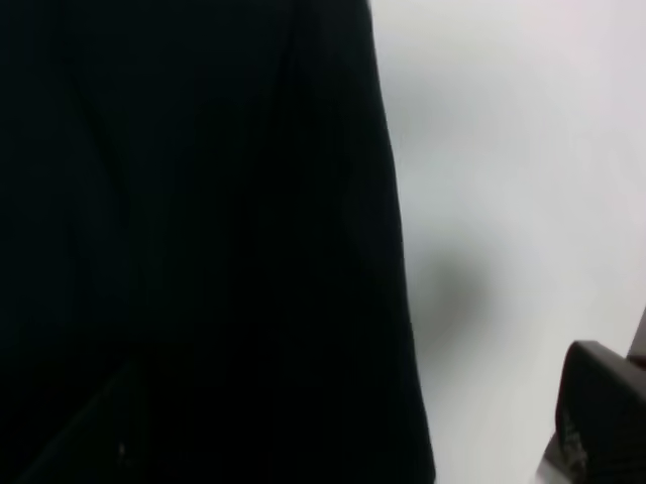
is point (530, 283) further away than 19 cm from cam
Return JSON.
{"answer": true}
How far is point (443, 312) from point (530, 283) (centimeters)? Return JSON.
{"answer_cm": 4.5}
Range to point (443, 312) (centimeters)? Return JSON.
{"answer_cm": 21.9}
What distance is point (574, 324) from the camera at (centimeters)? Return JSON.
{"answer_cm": 25.1}
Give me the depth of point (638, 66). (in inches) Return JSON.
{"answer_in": 11.5}
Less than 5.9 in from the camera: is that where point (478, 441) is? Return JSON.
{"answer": false}
